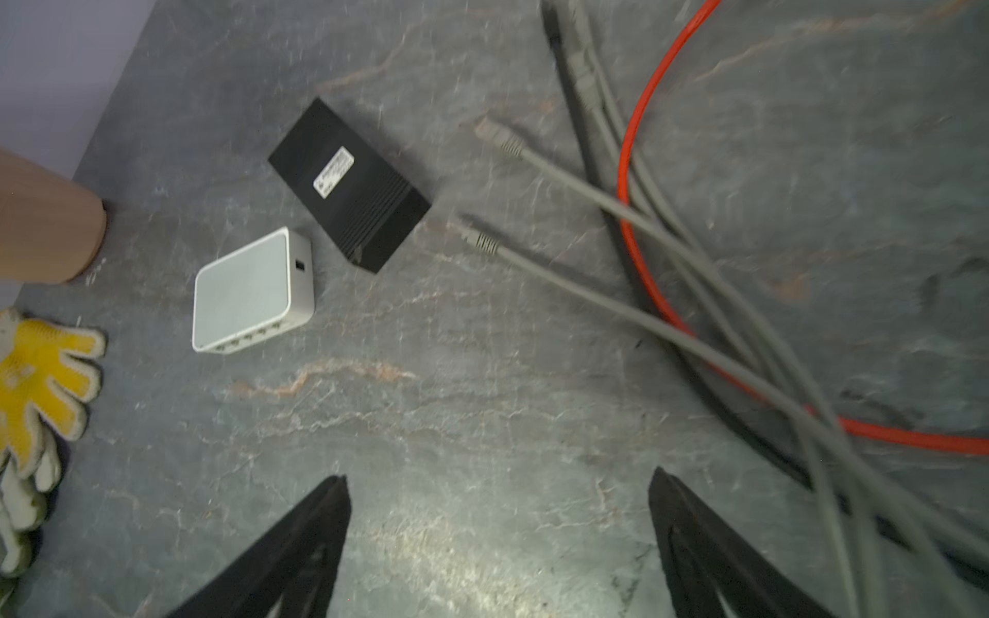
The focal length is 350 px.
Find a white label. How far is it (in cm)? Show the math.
Position in the image: (341, 161)
Edge pixels: (317, 192), (349, 152)
Size in the image = sqrt((349 - 317)^2 + (192 - 152)^2) = 51 px
Actual size ≈ 3.8 cm
Depth = focal length * actual size / size in the image = 350 * 3.8 / 51 = 26.1 cm
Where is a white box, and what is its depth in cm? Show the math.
Position in the image: (252, 301)
Edge pixels: (193, 317), (312, 268)
Size in the image = sqrt((312 - 193)^2 + (317 - 268)^2) = 129 px
Actual size ≈ 10.6 cm
Depth = focal length * actual size / size in the image = 350 * 10.6 / 129 = 28.8 cm
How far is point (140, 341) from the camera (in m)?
0.338
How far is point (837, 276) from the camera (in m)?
0.171
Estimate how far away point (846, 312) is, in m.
0.167
